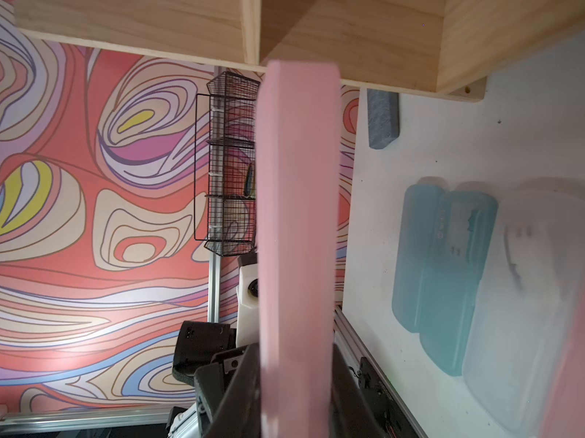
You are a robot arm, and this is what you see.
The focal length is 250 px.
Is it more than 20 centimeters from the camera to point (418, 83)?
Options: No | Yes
Yes
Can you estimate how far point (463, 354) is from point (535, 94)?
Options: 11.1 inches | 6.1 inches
11.1 inches
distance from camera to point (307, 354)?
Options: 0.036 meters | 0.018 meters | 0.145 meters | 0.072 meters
0.072 meters
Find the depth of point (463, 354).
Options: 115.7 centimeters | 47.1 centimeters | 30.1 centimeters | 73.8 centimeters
30.1 centimeters
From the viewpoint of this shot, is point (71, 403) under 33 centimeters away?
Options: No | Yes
No
